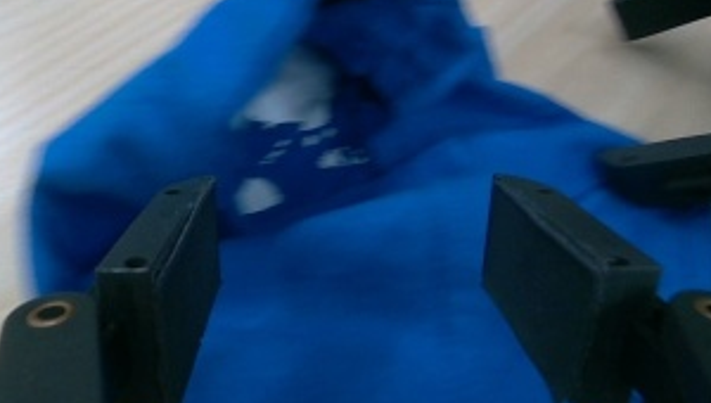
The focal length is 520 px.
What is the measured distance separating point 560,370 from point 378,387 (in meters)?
0.06

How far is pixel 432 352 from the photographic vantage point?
135 millimetres

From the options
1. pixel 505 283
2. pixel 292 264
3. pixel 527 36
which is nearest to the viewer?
pixel 505 283

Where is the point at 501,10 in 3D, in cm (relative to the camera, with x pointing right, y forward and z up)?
(7.0, 24.9, 9.2)

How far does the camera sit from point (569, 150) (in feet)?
0.60

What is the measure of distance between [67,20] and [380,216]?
17.7 centimetres

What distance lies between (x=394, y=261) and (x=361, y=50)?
0.286 ft

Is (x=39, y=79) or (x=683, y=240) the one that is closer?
(x=683, y=240)

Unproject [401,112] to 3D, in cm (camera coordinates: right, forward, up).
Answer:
(1.7, 19.0, 3.3)

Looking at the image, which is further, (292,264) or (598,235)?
(292,264)

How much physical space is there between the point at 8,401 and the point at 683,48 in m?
0.28

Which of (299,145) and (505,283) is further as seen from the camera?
(299,145)

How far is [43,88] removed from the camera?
0.20 metres

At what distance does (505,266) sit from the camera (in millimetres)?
96

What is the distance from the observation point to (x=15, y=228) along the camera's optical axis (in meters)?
0.16

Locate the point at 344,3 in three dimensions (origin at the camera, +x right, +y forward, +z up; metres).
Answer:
(-0.004, 0.188, 0.073)

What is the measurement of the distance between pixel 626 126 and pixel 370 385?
15.6 cm

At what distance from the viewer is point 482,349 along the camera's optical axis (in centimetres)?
13.7

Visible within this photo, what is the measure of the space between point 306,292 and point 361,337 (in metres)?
0.02

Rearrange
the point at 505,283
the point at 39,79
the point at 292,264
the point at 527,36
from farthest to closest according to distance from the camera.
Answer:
the point at 527,36
the point at 39,79
the point at 292,264
the point at 505,283

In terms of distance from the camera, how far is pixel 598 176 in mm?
182

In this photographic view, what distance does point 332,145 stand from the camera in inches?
7.33

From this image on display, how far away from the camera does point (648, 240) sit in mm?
177
